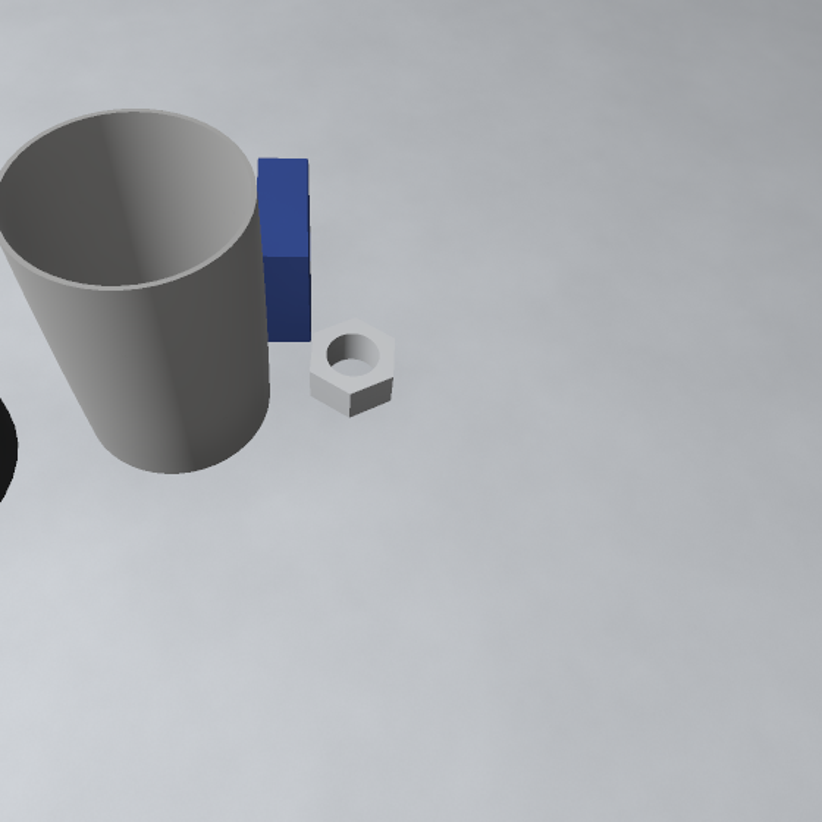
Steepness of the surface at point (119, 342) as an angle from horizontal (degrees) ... 89
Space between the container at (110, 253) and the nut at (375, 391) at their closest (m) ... 0.018
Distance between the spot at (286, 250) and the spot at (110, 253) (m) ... 0.075
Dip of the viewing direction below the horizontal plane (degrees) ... 57
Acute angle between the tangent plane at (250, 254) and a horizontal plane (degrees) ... 90
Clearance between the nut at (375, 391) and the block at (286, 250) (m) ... 0.010
